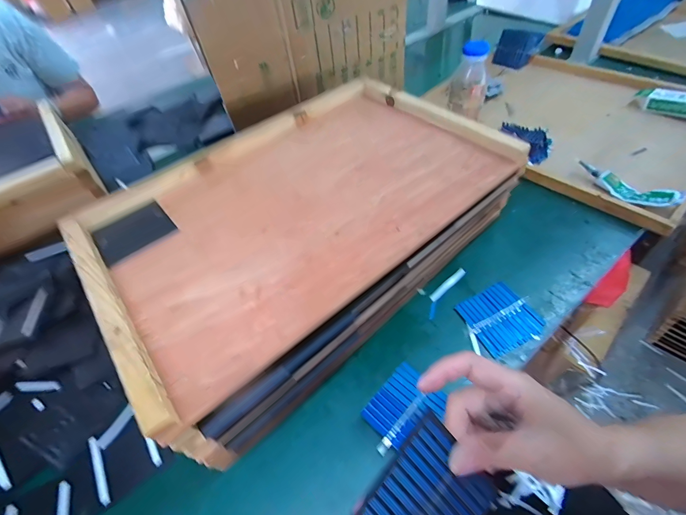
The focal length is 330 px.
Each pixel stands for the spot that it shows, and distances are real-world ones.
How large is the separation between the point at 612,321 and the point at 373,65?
86.4 centimetres

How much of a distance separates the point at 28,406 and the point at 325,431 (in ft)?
1.103

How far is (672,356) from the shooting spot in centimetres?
102.0

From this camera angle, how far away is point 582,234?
0.468m

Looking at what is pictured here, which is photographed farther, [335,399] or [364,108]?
[364,108]

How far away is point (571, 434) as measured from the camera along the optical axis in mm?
208

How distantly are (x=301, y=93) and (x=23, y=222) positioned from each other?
0.525 m

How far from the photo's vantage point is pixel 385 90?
0.513 metres

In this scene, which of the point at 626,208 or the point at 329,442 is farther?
the point at 626,208

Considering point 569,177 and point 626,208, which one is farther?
point 569,177

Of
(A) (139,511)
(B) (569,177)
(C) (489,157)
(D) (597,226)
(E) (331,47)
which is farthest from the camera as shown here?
(E) (331,47)

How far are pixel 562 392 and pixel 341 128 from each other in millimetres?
1068

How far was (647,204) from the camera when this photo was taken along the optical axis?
0.466 meters

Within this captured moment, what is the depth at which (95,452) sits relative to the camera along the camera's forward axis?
0.338 meters

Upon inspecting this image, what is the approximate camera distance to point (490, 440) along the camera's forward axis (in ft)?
0.705

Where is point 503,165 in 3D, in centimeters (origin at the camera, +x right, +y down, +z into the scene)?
(19.7, -11.3, 40.6)

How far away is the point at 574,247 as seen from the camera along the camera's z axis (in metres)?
0.455

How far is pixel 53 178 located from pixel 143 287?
1.380 ft

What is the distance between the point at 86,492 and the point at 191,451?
0.523 ft

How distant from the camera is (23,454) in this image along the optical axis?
34.1 centimetres

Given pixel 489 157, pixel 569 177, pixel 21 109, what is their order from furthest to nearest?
pixel 21 109 > pixel 569 177 > pixel 489 157

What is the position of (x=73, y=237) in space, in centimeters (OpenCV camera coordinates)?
(-29.0, -2.1, 35.7)

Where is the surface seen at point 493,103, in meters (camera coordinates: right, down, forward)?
(0.313, -0.320, 0.687)
